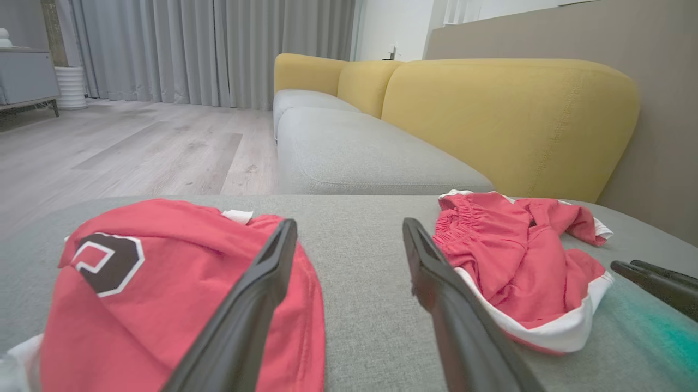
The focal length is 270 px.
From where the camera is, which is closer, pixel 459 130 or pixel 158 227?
pixel 158 227

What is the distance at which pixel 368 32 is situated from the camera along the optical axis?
266.4 centimetres

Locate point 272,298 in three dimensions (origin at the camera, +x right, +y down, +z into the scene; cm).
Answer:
(-2.2, 2.6, 7.5)

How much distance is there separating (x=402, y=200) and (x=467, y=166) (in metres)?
0.459

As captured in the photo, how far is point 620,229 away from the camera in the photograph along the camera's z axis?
1.444 feet

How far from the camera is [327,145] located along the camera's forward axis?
2.469ft

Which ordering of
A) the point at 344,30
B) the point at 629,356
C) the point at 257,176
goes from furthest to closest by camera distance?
the point at 344,30 > the point at 257,176 > the point at 629,356

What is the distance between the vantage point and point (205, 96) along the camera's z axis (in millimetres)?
3106

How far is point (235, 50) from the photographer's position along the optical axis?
2986 millimetres

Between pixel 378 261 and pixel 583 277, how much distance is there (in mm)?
184

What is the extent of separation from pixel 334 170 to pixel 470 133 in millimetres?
544

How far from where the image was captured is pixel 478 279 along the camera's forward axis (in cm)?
23.0

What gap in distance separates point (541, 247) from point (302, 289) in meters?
0.244

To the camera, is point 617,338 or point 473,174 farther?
point 473,174

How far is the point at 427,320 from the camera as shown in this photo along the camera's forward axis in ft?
0.694

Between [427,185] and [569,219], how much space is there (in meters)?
0.320

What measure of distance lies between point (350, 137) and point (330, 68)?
2.024 meters

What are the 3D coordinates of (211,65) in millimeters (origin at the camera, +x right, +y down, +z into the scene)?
(-1571, -1639, 2987)

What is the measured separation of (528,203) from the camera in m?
0.389

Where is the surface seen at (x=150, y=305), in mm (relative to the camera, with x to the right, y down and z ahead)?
(-120, 59, 157)

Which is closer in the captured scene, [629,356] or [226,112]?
[629,356]

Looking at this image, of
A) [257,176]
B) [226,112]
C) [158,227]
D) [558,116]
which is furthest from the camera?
[226,112]

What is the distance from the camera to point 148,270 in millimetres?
164
